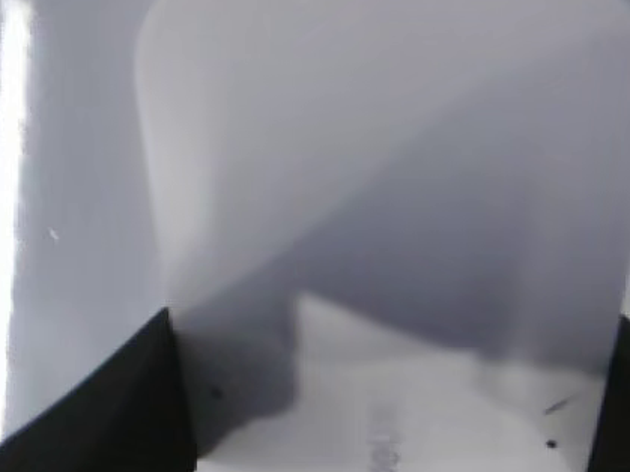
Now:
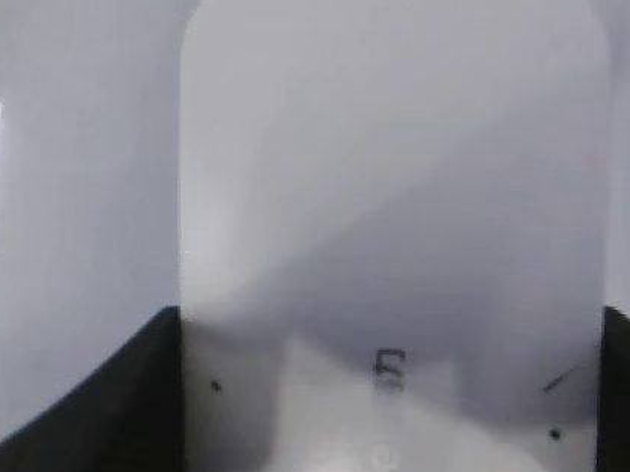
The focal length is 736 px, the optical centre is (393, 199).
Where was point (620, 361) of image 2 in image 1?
on the gripper
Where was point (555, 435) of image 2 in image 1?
moved
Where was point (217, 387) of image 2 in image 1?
moved
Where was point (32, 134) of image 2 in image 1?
out of view
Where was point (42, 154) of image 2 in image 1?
out of view
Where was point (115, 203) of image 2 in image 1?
out of view
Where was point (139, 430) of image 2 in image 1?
on the gripper
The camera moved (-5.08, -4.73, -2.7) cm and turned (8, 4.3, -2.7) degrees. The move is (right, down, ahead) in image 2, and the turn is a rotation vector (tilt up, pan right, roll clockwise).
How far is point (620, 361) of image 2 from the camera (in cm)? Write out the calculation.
Same point in image 1: it moves with the camera, so can't triangulate
Estimated depth ≈ 9.7 cm
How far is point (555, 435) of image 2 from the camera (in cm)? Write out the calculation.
Same point in image 1: it moved, so can't triangulate
Estimated depth ≈ 10.7 cm
